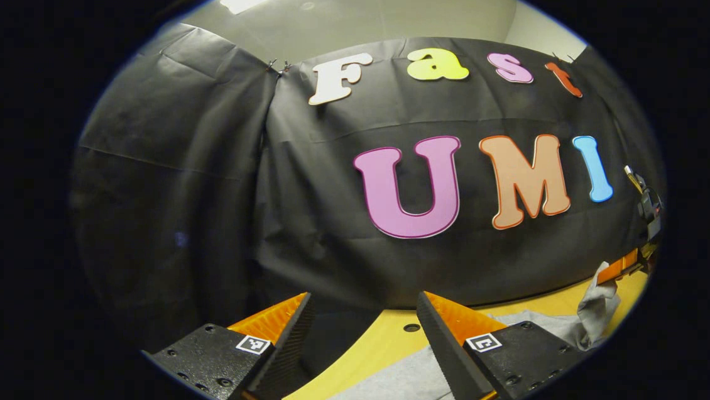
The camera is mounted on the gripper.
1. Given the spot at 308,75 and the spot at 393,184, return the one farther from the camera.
the spot at 308,75
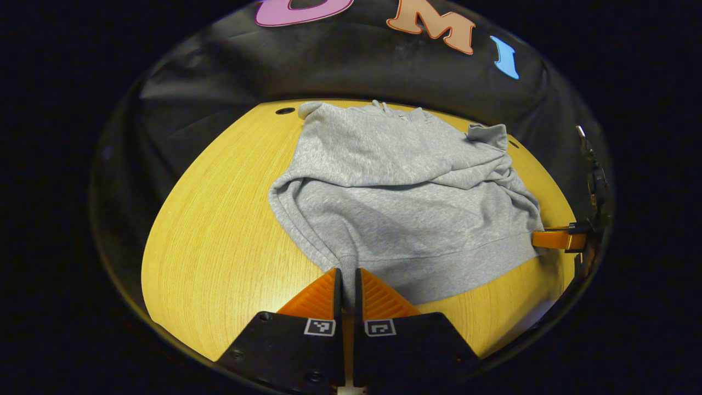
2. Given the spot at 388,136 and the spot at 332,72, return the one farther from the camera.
the spot at 332,72
